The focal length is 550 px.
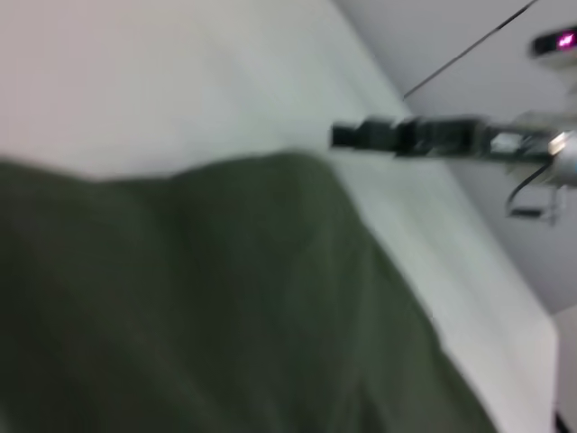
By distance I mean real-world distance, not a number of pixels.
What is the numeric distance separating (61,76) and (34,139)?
51mm

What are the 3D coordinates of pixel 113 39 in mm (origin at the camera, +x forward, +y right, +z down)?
(326, -99, -107)

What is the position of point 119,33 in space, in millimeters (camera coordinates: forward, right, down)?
(334, -98, -113)

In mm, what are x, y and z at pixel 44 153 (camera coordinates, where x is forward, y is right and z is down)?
(238, -102, -29)

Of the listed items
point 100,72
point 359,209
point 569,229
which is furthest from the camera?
point 569,229

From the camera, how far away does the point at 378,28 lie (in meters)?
0.84

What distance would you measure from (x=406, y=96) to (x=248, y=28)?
405 millimetres

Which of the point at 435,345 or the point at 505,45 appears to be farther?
the point at 505,45

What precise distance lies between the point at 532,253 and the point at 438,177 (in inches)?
7.68

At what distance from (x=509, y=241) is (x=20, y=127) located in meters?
0.71

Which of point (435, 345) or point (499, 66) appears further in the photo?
point (499, 66)

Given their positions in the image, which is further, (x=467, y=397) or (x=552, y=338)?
(x=552, y=338)

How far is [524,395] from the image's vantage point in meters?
0.52

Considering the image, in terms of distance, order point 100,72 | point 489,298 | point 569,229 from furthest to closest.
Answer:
point 569,229
point 489,298
point 100,72

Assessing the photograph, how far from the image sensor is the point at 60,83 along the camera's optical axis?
0.887ft

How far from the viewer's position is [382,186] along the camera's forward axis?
0.54 m

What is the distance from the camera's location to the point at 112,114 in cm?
28.7

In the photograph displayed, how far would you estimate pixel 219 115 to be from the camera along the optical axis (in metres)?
0.37

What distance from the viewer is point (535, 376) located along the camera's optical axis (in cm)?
57.6

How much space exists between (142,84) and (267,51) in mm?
208

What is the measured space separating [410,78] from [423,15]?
89 millimetres

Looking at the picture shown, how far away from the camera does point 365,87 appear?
68.9cm

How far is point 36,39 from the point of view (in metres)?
0.28
